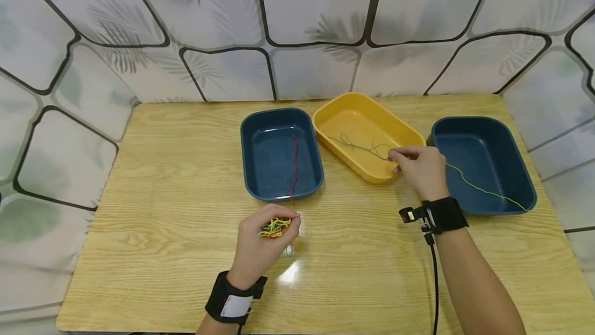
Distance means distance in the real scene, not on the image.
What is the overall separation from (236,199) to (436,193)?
404 mm

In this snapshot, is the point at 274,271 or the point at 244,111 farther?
the point at 244,111

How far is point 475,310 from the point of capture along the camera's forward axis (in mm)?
349

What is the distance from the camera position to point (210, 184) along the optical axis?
0.594 meters

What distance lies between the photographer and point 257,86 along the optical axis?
62.5 centimetres

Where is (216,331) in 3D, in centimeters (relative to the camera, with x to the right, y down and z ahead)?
(-11.0, 24.9, 34.2)

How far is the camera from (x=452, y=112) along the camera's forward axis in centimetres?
67.1

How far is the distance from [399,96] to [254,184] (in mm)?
467

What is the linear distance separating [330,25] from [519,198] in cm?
53.3

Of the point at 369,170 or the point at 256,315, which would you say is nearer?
the point at 256,315

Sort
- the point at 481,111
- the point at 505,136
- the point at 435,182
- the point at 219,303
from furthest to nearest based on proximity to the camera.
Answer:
the point at 481,111 > the point at 505,136 > the point at 435,182 > the point at 219,303

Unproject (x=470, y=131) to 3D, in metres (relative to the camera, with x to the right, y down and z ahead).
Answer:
(0.418, -0.096, 0.618)

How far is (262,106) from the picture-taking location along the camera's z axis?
0.684m

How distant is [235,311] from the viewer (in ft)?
1.129

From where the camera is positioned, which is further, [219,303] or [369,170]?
[369,170]

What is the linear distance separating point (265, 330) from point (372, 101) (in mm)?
570

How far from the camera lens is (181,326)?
46.9 cm

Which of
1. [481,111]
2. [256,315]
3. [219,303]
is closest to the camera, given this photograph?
[219,303]

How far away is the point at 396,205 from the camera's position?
558mm

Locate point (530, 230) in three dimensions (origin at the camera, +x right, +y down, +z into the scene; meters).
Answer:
(0.478, 0.144, 0.522)

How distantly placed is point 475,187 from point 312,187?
1.185 feet

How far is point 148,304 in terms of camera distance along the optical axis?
1.583 ft

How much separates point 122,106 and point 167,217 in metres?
0.357
